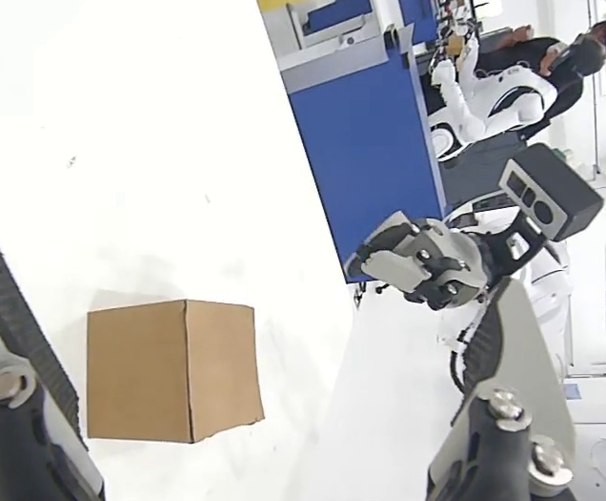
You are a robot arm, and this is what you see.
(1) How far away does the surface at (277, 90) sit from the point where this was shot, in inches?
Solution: 25.2 in
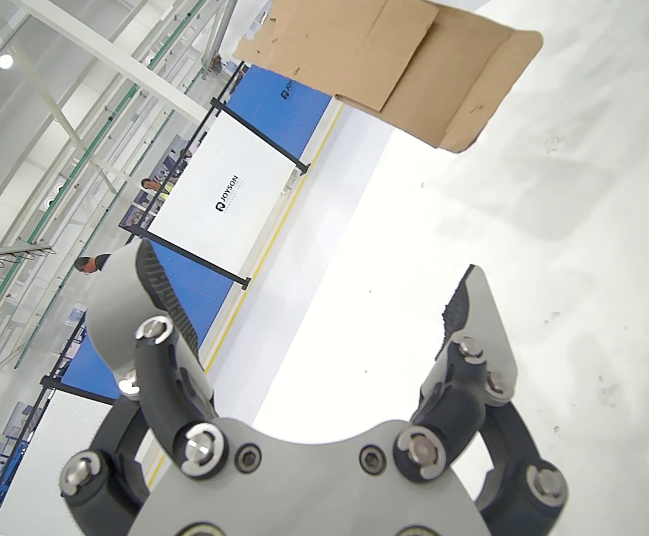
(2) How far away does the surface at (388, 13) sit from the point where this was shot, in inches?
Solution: 7.3 in
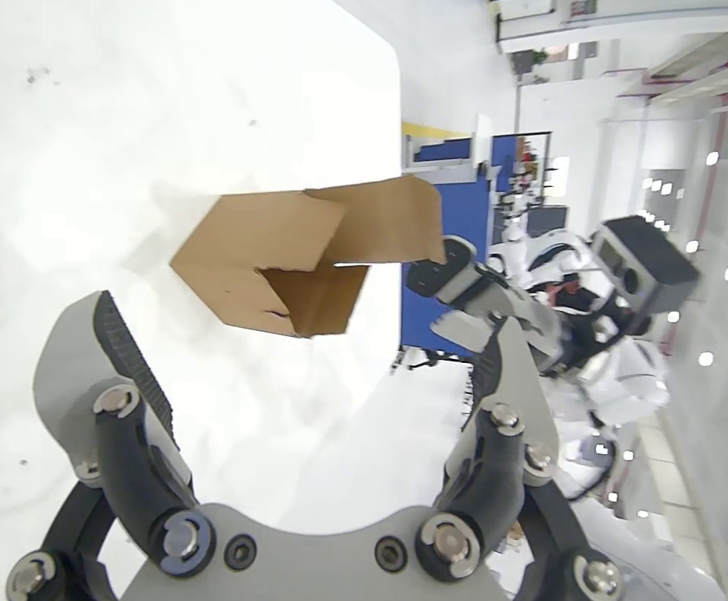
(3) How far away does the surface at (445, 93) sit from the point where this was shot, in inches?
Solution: 147.8 in
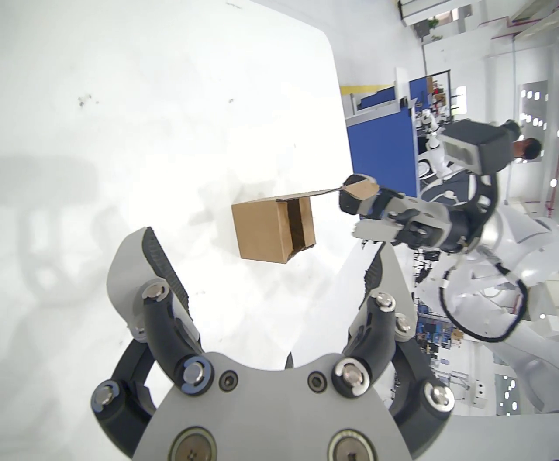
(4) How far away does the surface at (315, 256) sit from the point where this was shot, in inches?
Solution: 19.1 in
